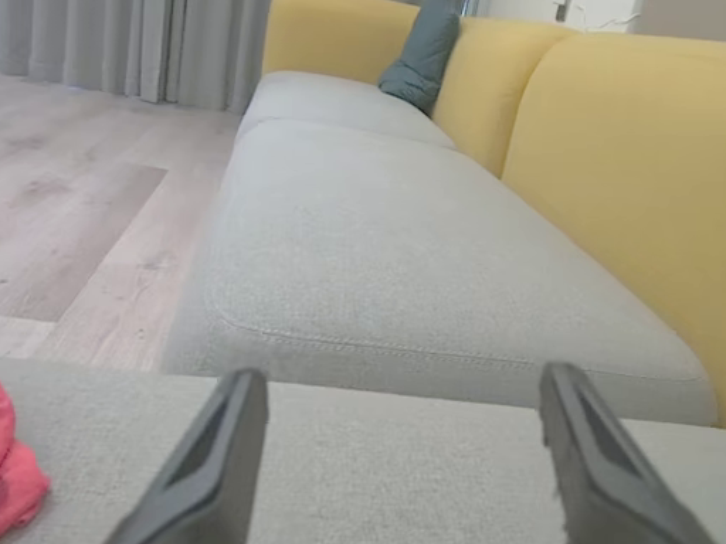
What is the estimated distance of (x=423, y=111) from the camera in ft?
8.036

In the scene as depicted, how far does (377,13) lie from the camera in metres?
2.713

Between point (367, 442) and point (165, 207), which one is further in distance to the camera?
point (165, 207)

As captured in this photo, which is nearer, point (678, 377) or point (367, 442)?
point (367, 442)

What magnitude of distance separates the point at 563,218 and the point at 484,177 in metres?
0.227

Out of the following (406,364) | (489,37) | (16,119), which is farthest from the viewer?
(16,119)

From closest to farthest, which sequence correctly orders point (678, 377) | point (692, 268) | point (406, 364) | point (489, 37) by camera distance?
point (406, 364)
point (678, 377)
point (692, 268)
point (489, 37)

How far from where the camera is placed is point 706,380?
728mm

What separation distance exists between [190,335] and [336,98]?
1566 millimetres

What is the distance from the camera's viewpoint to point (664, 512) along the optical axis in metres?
0.072

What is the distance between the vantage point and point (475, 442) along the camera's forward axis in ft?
1.390

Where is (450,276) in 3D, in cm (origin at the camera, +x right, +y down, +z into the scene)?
(9.4, 0.6, 74.4)

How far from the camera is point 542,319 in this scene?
2.308 feet

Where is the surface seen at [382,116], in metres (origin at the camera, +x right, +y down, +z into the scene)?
(0.054, -0.412, 1.889)

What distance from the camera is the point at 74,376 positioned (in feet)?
1.450

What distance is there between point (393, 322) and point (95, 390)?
11.87 inches

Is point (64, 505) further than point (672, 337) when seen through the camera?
No

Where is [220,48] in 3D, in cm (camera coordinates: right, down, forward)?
(-70.8, -111.5, 360.8)

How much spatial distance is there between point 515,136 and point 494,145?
137mm

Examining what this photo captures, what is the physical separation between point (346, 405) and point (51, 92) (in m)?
3.290

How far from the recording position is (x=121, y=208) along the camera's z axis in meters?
1.914

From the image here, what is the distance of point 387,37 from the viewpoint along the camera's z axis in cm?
271.7

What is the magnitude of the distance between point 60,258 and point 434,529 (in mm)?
1384
